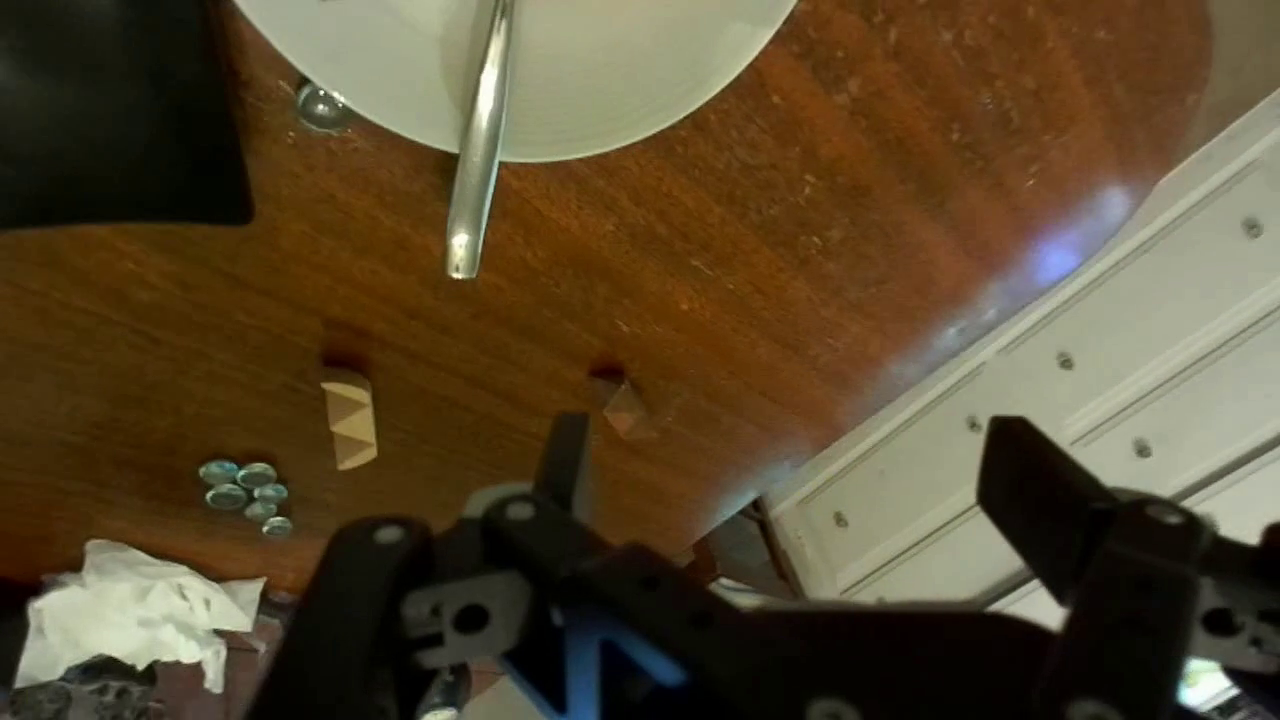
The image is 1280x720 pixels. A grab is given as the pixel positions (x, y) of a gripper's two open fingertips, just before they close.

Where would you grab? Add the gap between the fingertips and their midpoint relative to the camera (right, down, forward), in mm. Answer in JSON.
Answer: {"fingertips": [[309, 406], [392, 399]], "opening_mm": 44, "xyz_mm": [-169, 23, 420]}

